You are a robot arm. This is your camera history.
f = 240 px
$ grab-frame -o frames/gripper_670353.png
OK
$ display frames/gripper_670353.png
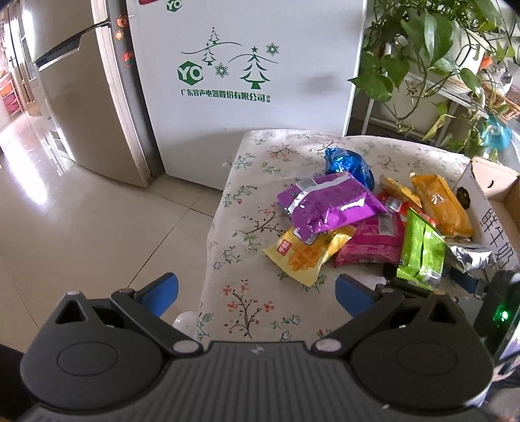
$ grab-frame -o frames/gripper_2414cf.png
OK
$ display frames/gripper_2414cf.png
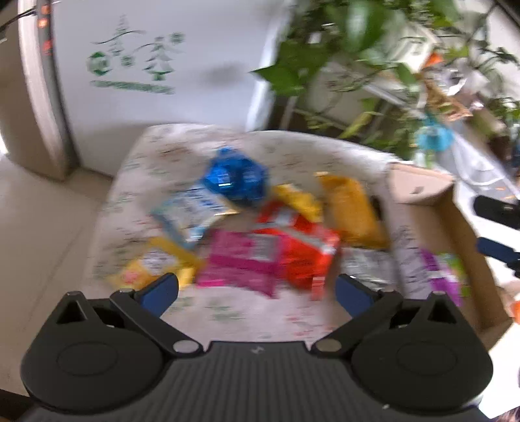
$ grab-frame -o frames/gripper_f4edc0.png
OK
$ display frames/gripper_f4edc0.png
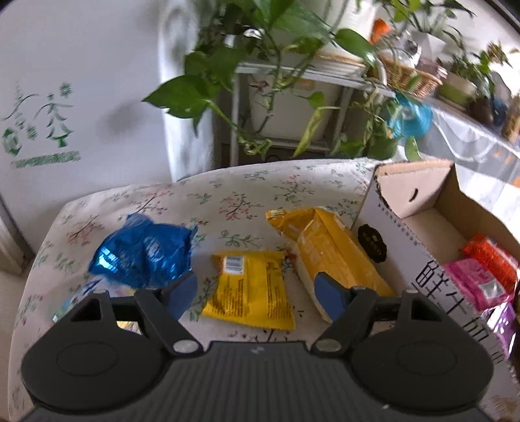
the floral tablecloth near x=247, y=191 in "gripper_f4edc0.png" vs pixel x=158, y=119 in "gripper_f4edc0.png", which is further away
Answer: the floral tablecloth near x=247, y=191 in "gripper_f4edc0.png"
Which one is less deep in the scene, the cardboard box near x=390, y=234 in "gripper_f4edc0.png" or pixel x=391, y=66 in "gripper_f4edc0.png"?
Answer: the cardboard box near x=390, y=234 in "gripper_f4edc0.png"
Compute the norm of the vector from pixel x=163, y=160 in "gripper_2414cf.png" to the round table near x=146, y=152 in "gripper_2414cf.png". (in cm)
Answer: 3.4 cm
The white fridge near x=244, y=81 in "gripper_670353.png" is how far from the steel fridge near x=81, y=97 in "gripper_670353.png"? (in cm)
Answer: 53.2 cm
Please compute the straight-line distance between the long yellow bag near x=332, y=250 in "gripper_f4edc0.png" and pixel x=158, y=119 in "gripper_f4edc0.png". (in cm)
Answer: 23.8 cm
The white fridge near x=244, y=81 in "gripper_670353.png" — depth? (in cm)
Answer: 41.7 cm
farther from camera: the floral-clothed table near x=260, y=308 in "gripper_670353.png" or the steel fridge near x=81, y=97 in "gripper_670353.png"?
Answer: the steel fridge
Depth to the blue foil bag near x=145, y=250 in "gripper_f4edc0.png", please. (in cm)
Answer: 16.5 cm
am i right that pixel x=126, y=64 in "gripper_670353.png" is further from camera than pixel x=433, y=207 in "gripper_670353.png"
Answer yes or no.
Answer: yes
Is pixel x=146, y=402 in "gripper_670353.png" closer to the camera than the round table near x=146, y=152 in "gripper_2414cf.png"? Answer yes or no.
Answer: yes
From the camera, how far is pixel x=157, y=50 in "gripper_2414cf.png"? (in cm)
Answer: 31.0 cm
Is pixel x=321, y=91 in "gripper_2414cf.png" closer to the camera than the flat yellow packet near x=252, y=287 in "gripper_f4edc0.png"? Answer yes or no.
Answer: no
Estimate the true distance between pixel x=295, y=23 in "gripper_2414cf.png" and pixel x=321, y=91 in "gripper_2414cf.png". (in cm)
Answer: 25.9 cm
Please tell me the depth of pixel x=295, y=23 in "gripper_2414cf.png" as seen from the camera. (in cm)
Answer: 34.9 cm
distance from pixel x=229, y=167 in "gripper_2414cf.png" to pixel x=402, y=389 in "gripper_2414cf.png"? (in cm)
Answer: 26.8 cm
